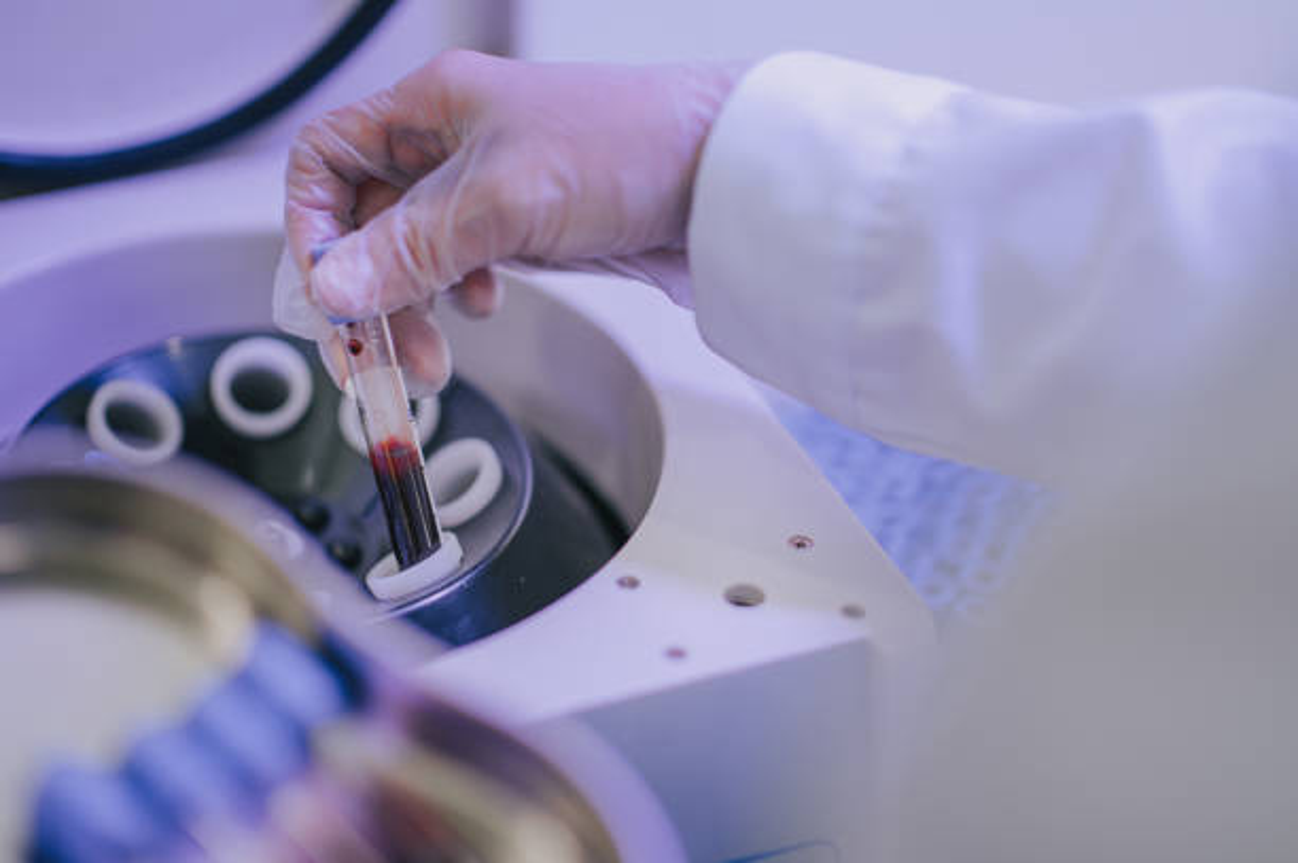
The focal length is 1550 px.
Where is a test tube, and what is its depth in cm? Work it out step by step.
Pixel: (391, 439)
Endpoints: (361, 321), (421, 558)
Span in the image = sqrt((421 - 361)**2 + (558 - 321)**2) = 244 px
Real span ~ 7.6 cm
Depth = focal length * real span / span in the image = 1550 * 7.6 / 244 = 48.3 cm
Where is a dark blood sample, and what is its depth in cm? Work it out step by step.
Pixel: (406, 501)
Endpoints: (389, 439), (418, 560)
Span in the image = sqrt((418 - 389)**2 + (560 - 439)**2) = 124 px
Real span ~ 3.9 cm
Depth = focal length * real span / span in the image = 1550 * 3.9 / 124 = 48.8 cm
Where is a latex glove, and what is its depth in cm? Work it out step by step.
Pixel: (488, 191)
Endpoints: (281, 268), (734, 81)
Span in the image = sqrt((734 - 281)**2 + (268 - 81)**2) = 490 px
Real span ~ 14.6 cm
Depth = focal length * real span / span in the image = 1550 * 14.6 / 490 = 46.2 cm
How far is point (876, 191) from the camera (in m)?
0.439
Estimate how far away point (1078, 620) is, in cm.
34.6
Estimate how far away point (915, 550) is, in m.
0.537
